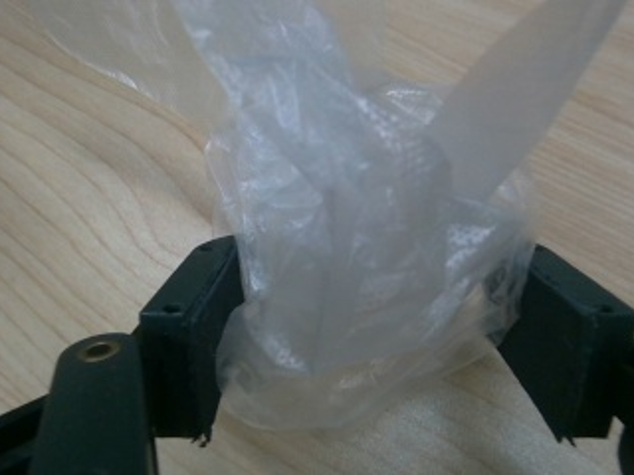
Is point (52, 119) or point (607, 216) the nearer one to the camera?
point (607, 216)

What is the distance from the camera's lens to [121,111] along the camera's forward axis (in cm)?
16.4

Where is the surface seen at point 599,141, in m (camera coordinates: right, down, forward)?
(0.100, -0.034, 0.148)

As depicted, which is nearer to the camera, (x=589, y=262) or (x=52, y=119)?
(x=589, y=262)

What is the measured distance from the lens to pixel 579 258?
0.126 m

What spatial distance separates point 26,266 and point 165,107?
0.238ft

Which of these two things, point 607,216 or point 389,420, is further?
point 607,216

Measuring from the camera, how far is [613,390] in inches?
2.63

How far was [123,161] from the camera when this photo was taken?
0.152 m

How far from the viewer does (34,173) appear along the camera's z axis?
0.495ft

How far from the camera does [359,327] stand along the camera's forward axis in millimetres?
85

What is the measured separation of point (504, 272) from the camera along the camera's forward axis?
8.3cm

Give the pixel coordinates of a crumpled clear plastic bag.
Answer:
[361,228]

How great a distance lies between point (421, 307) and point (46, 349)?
4.06 inches

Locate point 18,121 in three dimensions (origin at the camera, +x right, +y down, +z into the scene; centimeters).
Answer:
(-11.2, -4.3, 16.4)

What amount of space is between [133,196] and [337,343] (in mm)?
94

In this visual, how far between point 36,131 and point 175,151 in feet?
0.179

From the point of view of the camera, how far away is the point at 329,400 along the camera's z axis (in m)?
0.086
